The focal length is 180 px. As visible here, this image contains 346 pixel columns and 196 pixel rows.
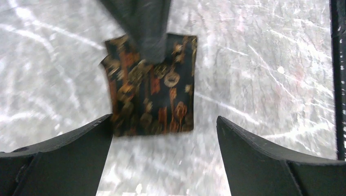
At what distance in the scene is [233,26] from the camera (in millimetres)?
246

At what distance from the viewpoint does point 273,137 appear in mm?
230

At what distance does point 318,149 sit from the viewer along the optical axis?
0.229 m

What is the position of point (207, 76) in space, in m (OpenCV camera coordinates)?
(0.047, -0.030, 0.237)

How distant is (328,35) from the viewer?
0.813 ft

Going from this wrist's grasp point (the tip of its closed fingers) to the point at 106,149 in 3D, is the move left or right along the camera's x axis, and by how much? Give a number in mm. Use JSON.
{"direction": "left", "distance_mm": 44}

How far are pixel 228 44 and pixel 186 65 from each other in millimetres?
147

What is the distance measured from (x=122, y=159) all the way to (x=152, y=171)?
0.129 ft

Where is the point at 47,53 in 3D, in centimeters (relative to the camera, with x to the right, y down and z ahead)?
(-16.9, -6.2, 23.6)

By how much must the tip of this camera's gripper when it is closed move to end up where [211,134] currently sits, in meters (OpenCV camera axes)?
(0.057, 0.028, 0.079)

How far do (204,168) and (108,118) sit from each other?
146 mm

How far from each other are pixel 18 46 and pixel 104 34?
11.6 centimetres

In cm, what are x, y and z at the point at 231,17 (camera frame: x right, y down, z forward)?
(8.3, -11.5, 24.8)

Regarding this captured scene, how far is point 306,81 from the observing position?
239 millimetres

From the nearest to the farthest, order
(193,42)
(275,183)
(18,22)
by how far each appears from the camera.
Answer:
(275,183), (193,42), (18,22)

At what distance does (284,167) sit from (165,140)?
175 millimetres

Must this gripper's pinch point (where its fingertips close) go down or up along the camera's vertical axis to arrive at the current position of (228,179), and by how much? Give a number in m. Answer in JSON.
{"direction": "down", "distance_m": 0.037}

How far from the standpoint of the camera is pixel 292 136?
0.230 meters

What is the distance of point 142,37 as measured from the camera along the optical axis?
114 millimetres

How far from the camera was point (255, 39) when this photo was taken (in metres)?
0.245

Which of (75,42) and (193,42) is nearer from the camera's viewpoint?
(193,42)

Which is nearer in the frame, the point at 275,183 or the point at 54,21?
the point at 275,183

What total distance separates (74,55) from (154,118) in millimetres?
181

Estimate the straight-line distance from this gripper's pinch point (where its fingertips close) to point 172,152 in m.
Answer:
0.091

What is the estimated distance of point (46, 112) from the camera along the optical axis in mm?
227

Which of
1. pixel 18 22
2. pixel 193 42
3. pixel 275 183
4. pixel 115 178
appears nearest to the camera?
pixel 275 183

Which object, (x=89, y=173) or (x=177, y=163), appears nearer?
(x=89, y=173)
